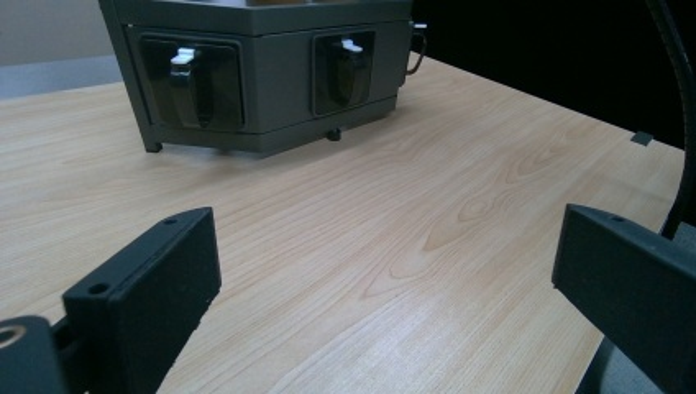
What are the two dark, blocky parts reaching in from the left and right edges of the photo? The gripper's fingers
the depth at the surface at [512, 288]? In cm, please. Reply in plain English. Its depth is about 26.0 cm.
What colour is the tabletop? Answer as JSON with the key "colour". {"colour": "light brown"}
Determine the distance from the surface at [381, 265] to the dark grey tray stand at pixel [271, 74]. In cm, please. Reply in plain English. roughly 18.9 cm
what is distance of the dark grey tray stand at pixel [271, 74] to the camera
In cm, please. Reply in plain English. 31.2 cm or so.
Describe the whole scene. A dark grey, angled box-like unit with black handles on its front panels stands towards the back of a light wood-grain table. The two dark fingers of a gripper reach in from the left and right, with bare table between them. The area beyond the table at the upper right is black.
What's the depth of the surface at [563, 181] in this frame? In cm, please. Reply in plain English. The depth is 39.6 cm.
